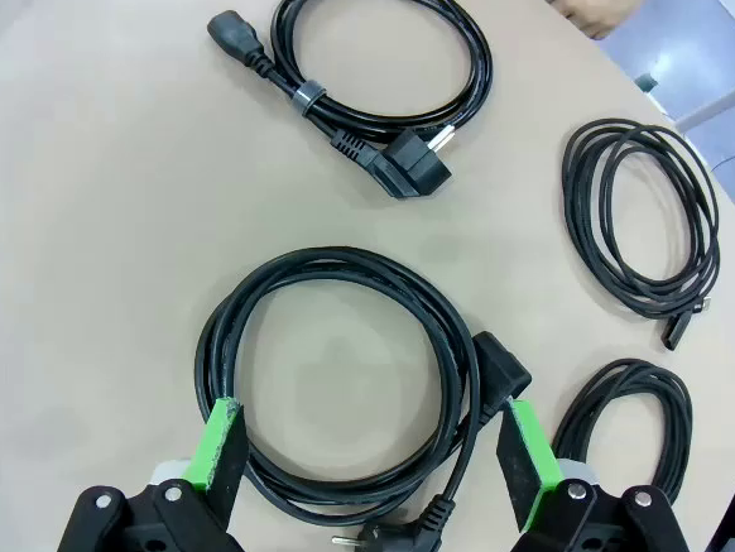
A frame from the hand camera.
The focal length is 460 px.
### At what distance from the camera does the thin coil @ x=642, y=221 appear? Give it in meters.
0.310 m

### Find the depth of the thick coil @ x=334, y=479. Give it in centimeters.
24.1 cm

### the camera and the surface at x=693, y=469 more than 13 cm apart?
yes

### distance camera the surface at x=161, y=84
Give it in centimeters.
25.5 cm

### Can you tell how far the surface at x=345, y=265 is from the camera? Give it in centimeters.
25.2 cm

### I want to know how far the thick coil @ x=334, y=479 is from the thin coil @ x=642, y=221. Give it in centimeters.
28.9 cm

